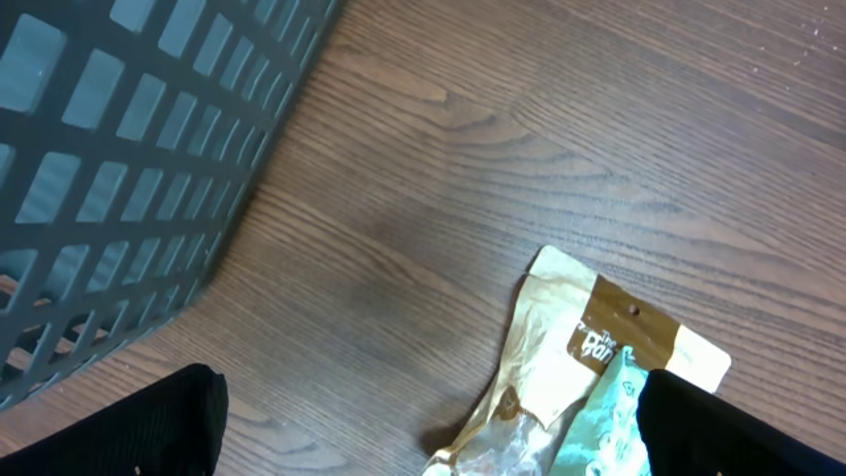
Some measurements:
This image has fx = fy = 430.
distance left right from fingers to the snack bag at [579, 317]?
11.1 centimeters to the right
How far is the snack bag at [579, 317] from me, looking through this camera?
30.8 centimeters
